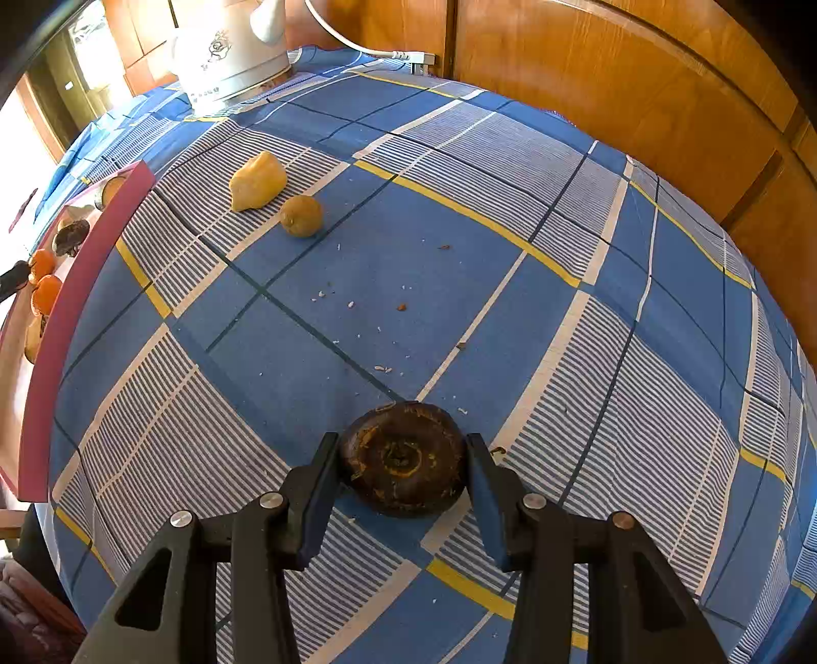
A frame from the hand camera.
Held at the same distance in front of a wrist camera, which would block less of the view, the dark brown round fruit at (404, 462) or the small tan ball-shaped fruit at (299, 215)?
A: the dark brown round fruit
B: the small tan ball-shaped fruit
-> B
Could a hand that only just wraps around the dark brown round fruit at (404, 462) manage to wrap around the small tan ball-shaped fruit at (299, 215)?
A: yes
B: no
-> A
